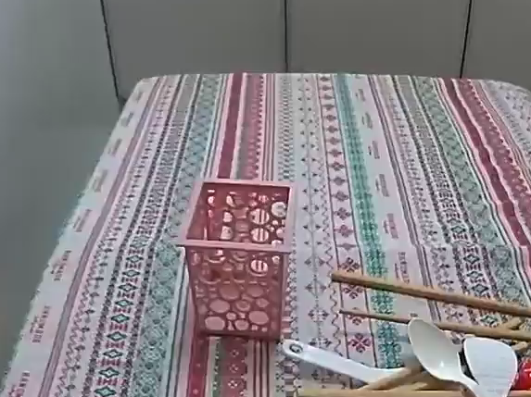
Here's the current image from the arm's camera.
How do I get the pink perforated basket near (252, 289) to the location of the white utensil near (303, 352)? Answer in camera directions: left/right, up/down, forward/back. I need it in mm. right: 39 millimetres / down: 48 millimetres / forward: 10 millimetres
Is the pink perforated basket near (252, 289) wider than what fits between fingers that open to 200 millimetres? no
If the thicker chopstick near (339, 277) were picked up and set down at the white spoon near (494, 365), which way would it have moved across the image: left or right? right
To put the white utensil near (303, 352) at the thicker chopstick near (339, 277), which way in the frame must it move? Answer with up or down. up
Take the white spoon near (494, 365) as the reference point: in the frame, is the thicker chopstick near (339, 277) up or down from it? up
